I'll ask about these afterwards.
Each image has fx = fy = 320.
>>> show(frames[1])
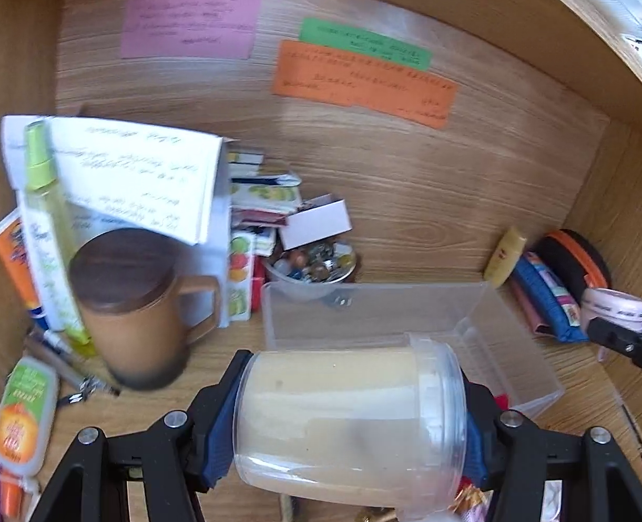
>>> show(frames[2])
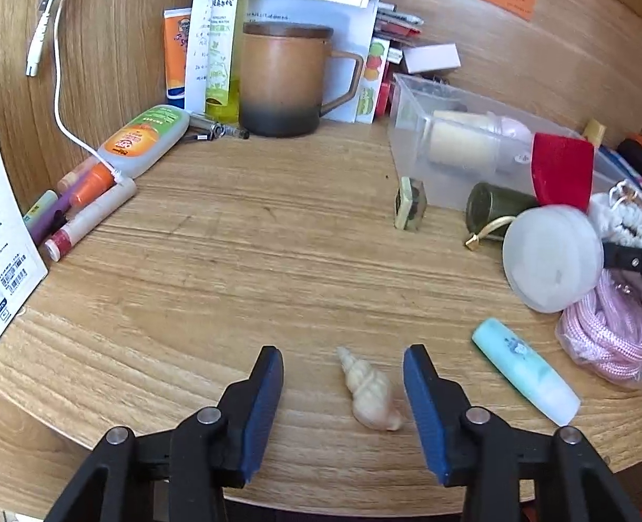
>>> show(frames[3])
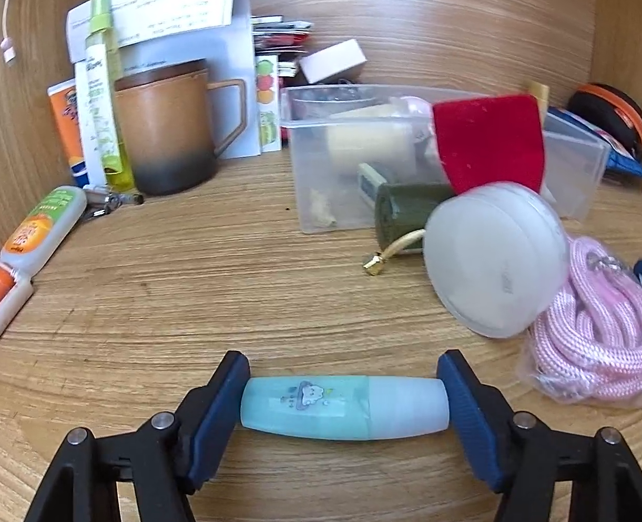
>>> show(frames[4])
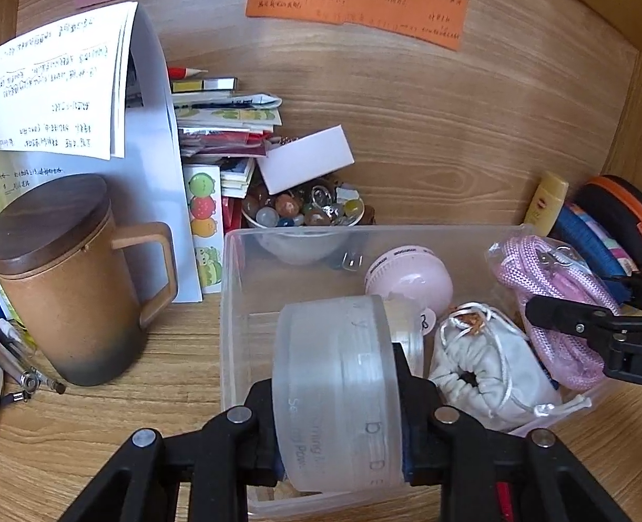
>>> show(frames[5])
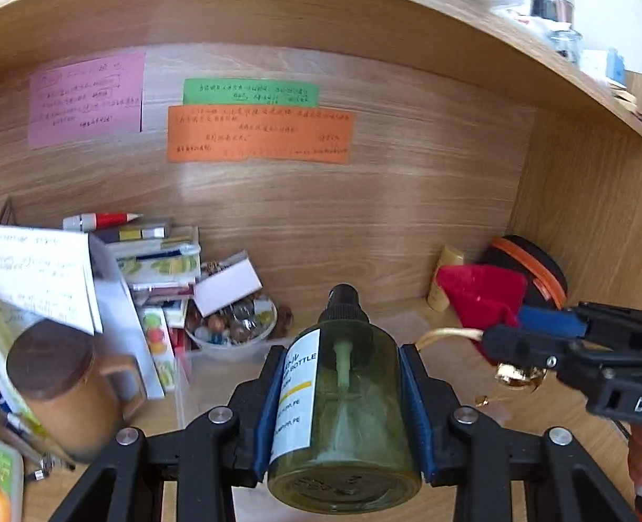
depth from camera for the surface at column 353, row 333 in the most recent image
10.6 cm.

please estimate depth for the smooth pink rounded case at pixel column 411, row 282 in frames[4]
20.2 cm.

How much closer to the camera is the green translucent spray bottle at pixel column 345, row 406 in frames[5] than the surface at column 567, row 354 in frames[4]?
5.8 cm.

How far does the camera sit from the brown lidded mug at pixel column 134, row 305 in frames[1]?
18.7 cm.

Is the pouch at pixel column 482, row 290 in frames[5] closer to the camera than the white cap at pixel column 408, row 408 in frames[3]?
No.

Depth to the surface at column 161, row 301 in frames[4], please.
19.6 cm.

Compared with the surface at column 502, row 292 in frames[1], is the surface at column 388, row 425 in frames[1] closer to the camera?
Yes.

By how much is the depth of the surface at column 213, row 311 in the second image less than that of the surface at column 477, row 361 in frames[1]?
18.4 cm.

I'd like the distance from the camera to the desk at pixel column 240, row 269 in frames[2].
17.5 cm.

